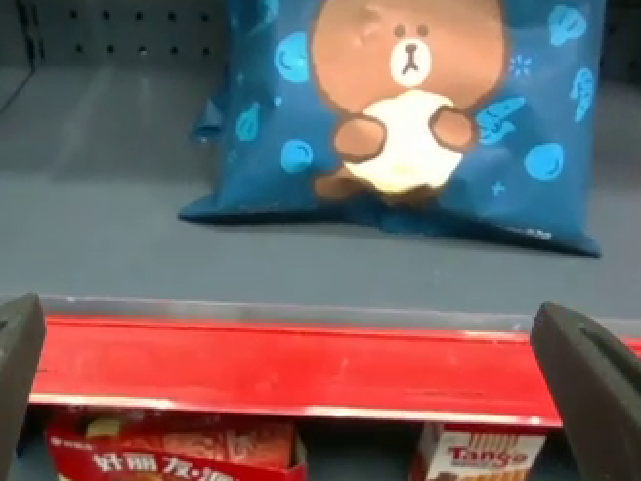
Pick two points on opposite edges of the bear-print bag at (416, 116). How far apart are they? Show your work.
Real span ~ 21.7 cm
Opposite edges: (204, 111), (591, 121)
Span in the image = sqrt((591 - 204)**2 + (121 - 111)**2) = 387 px
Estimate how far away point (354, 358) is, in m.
0.278
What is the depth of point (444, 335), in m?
0.274
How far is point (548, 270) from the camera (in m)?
0.302
